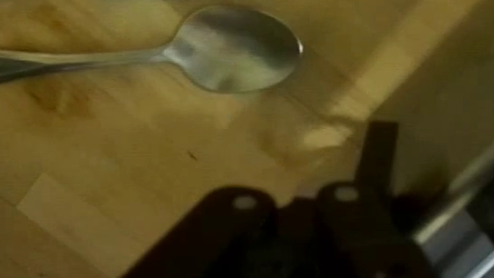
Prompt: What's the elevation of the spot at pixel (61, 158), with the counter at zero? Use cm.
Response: 0.0 centimeters.

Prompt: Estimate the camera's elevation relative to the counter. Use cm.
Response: 25.7 centimeters.

